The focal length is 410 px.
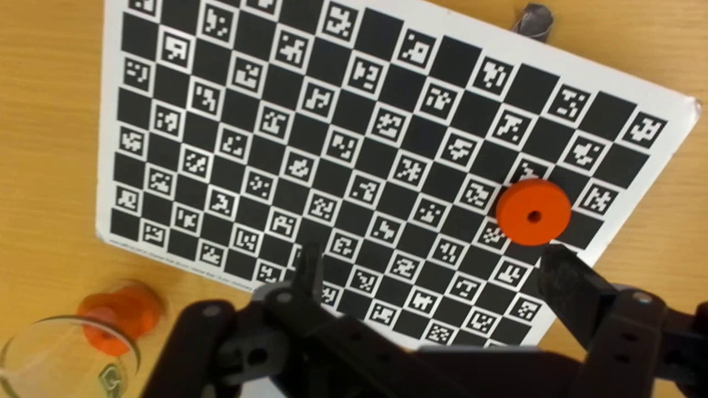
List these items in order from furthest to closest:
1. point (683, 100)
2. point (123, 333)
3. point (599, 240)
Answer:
point (123, 333), point (599, 240), point (683, 100)

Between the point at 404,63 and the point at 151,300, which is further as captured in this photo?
the point at 151,300

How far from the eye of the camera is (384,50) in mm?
201

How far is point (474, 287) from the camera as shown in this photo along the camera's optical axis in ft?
0.82

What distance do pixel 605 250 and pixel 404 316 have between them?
0.13 m

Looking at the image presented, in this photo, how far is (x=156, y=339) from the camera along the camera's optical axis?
30.4 cm

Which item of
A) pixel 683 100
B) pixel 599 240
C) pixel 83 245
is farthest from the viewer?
pixel 83 245

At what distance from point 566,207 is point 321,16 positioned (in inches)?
6.23

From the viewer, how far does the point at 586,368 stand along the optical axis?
79 millimetres

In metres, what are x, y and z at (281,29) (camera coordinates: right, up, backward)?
(-0.037, 0.086, -0.204)

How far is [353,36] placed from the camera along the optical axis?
20.0cm

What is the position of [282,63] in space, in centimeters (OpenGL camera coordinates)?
(-3.8, 7.2, -21.0)

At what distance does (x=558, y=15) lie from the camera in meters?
0.20

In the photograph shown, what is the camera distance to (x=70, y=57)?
0.779ft

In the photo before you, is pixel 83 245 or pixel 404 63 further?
pixel 83 245

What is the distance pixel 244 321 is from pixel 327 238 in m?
0.14

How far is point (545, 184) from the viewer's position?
21.1 cm

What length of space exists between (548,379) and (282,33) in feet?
0.61

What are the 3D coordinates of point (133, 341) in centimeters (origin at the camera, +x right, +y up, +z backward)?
(-13.8, -8.7, -25.2)

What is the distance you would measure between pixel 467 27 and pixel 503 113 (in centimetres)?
4.6

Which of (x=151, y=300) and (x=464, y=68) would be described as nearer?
(x=464, y=68)

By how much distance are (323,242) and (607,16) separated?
19.3cm

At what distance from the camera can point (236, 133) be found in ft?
0.76
